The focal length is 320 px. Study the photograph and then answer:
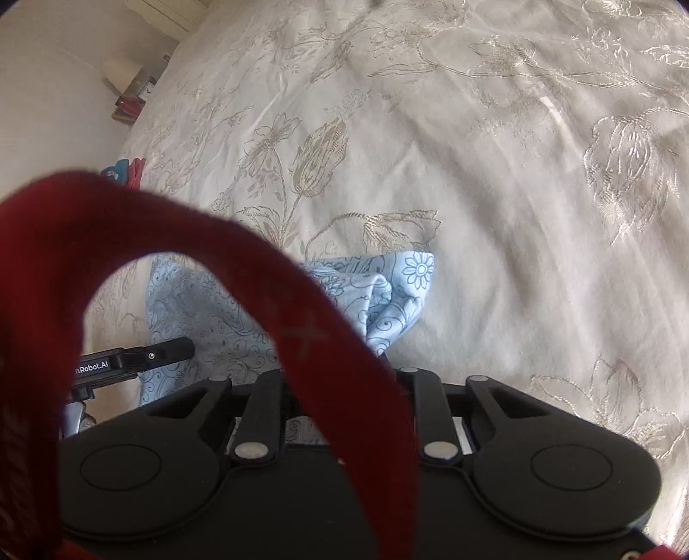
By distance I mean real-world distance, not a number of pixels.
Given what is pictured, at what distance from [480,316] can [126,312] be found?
0.42m

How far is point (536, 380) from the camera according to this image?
0.10 m

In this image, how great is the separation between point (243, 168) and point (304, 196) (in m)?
0.10

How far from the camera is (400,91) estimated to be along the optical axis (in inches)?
7.26

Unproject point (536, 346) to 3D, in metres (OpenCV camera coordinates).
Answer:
(0.075, 0.025, 0.110)

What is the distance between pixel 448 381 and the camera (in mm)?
124

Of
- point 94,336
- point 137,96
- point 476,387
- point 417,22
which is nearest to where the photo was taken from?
point 476,387

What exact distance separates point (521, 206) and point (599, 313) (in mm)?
59

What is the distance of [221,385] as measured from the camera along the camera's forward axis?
0.281 feet

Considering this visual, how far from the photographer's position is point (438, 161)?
0.519 feet

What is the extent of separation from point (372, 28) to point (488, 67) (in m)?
0.15

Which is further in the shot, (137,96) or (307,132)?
(137,96)

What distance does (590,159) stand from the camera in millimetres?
111

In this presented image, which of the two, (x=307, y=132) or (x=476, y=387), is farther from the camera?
(x=307, y=132)

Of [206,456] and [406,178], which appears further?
[406,178]

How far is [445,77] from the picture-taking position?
0.17 metres

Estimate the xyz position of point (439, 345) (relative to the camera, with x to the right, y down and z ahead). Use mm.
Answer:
(39, 26, 131)

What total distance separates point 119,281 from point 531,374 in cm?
51.6

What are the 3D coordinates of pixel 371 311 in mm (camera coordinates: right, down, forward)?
(10, 11, 134)

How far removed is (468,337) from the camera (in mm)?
126

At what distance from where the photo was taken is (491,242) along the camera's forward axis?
135mm

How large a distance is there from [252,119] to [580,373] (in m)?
0.34

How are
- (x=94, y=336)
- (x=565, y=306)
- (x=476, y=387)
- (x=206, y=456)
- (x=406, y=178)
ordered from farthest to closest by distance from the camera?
1. (x=94, y=336)
2. (x=406, y=178)
3. (x=565, y=306)
4. (x=476, y=387)
5. (x=206, y=456)
